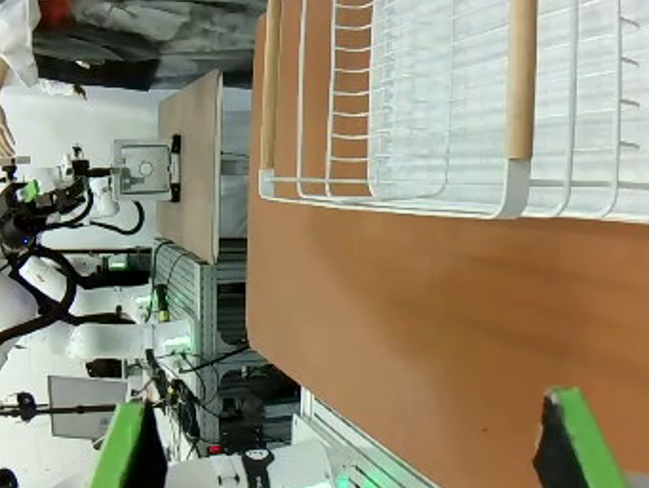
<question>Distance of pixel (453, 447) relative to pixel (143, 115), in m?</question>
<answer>Roughly 3.063 meters.</answer>
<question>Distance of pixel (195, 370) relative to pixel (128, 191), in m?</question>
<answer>Roughly 0.811 meters.</answer>
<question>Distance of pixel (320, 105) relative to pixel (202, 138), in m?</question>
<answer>Roughly 1.362 meters.</answer>
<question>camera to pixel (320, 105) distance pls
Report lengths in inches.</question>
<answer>Its depth is about 39.2 inches.</answer>
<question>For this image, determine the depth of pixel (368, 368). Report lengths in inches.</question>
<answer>About 31.9 inches.</answer>
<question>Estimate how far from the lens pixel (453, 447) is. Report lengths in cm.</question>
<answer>Around 63.0 centimeters.</answer>
